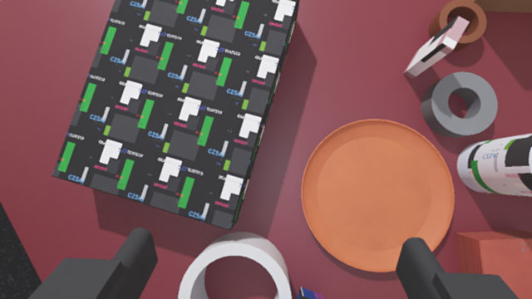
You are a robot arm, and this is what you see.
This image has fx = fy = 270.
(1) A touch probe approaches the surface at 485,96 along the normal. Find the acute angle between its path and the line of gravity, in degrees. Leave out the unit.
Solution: 0
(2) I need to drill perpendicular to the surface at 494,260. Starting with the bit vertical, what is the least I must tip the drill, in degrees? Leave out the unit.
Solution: 0
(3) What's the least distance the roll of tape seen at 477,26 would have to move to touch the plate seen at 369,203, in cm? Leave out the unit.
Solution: 9.8
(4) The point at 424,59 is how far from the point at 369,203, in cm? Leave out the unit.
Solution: 14.8
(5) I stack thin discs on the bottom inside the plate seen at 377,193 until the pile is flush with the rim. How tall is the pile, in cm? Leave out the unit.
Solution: 0.9
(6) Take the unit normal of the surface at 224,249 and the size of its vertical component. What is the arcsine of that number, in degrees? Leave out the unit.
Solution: 89
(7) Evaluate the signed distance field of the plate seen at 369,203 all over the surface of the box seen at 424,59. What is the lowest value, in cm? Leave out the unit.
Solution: 5.5
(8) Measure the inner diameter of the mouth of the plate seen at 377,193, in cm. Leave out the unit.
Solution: 14.8
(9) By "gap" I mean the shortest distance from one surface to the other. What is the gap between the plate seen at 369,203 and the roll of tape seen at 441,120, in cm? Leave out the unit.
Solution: 1.7
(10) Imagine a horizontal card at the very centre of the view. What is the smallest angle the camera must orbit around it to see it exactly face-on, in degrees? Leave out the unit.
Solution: 6
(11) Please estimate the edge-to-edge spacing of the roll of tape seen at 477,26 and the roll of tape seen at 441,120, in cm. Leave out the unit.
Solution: 3.0
